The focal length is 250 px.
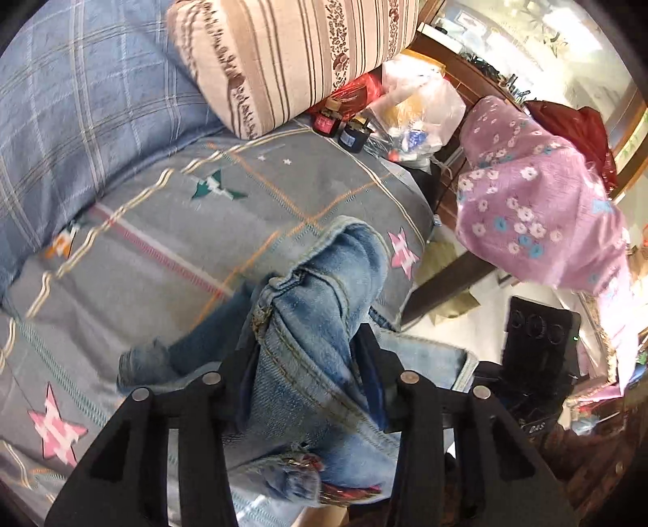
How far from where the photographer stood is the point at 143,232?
26.1cm

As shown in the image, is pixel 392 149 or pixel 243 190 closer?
pixel 243 190

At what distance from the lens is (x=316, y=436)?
0.316 feet

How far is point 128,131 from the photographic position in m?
0.26

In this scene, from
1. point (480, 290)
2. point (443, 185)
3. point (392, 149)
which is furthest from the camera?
point (480, 290)

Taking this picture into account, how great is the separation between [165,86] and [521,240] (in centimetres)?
60.4

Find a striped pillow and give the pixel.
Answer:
[284,53]

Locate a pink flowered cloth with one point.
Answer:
(539, 211)

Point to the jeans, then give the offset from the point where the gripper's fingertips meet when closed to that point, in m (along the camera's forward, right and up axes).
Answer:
(324, 292), offset (-0.014, 0.005, 0.023)

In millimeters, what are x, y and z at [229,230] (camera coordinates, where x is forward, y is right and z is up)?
(301, -107, 47)

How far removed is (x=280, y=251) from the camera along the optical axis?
12.21 inches

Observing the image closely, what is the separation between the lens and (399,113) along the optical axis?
466 mm

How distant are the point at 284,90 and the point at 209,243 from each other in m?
0.29

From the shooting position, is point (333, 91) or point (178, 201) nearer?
point (178, 201)

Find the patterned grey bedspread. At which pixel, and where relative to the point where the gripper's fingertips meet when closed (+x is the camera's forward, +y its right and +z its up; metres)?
(170, 227), offset (0.146, -0.181, 0.084)

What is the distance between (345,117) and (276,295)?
530 millimetres

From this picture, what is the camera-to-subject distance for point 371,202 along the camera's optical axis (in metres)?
0.44

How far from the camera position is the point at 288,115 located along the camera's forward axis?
1.341 ft

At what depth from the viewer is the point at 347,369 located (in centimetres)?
10.4

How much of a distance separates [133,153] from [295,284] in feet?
1.24

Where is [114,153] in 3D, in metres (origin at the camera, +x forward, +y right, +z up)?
(0.259, -0.307, 0.174)
